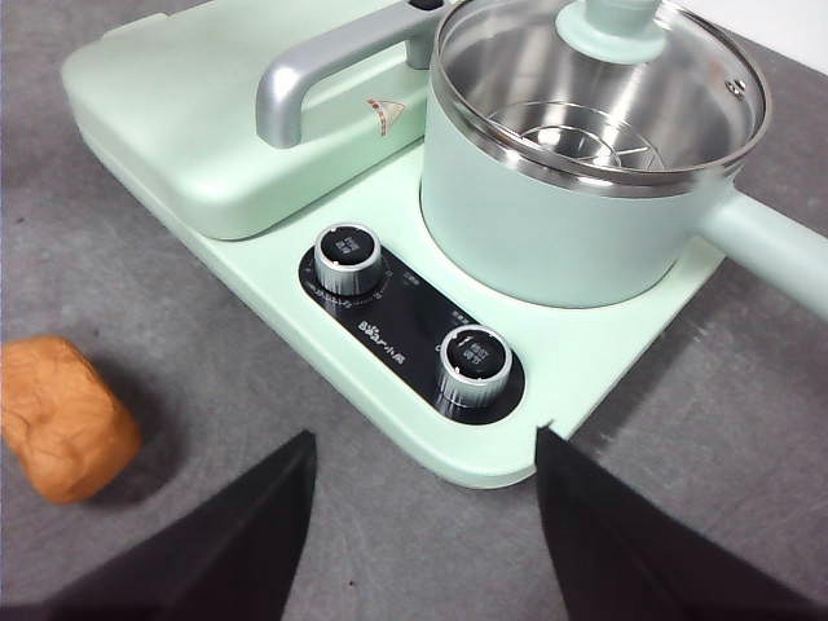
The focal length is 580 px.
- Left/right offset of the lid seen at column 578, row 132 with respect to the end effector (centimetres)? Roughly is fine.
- 9 centimeters to the right, approximately.
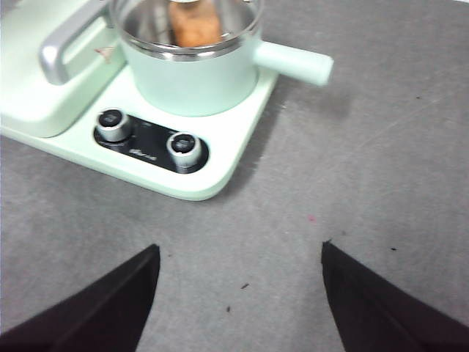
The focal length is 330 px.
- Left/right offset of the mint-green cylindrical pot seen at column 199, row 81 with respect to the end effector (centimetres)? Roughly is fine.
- 4 centimeters to the left, approximately.
